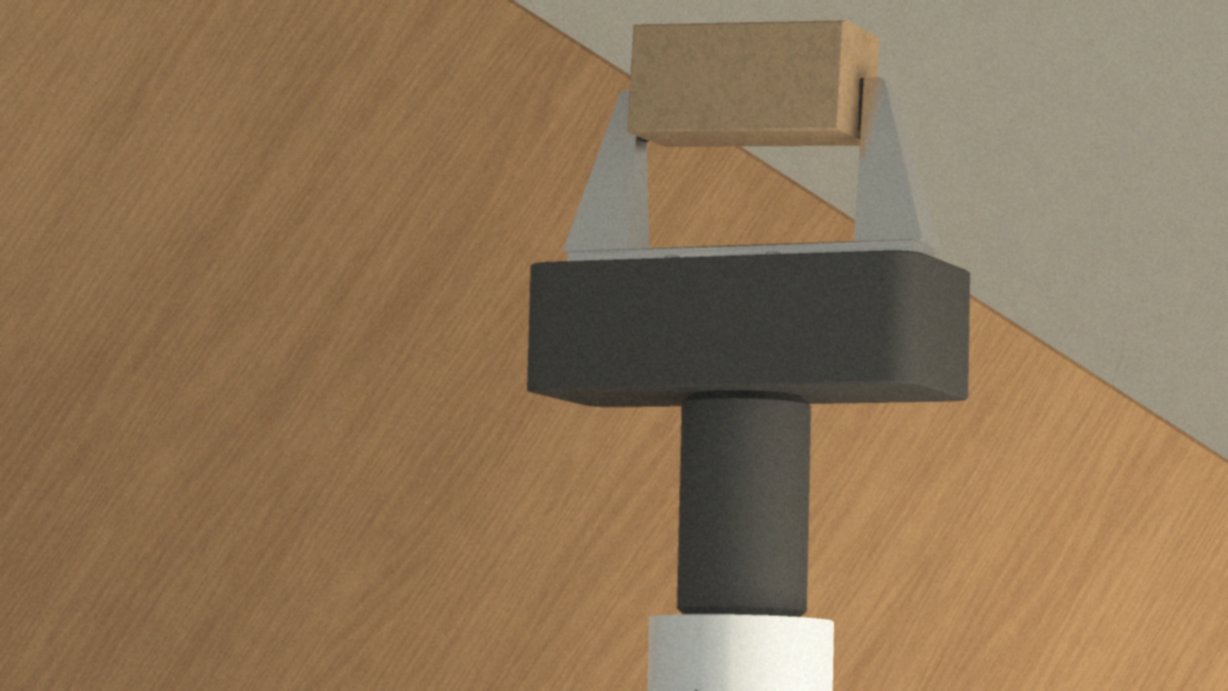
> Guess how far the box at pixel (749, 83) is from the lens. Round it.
1.3 metres.
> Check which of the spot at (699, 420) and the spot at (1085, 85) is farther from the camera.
The spot at (1085, 85).
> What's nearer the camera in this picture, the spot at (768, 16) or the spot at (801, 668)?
The spot at (801, 668).
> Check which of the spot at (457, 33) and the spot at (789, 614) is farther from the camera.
The spot at (457, 33).
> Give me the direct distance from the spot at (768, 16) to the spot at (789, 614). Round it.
1.2 metres.
